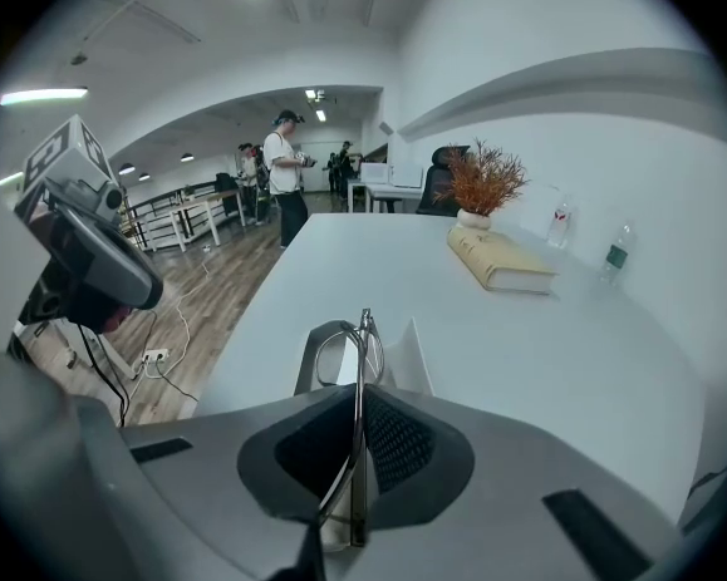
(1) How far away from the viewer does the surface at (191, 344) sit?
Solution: Approximately 1.03 meters
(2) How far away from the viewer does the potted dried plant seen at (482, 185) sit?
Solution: Approximately 0.39 meters
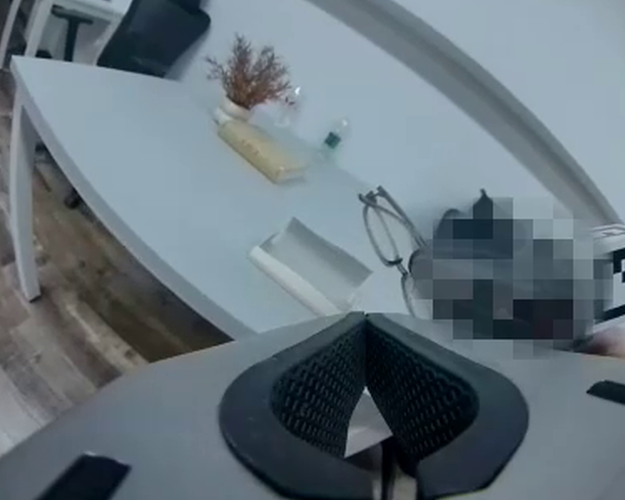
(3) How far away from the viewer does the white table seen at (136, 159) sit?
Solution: Approximately 0.36 meters
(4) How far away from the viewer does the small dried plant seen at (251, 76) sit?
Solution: Approximately 0.58 meters
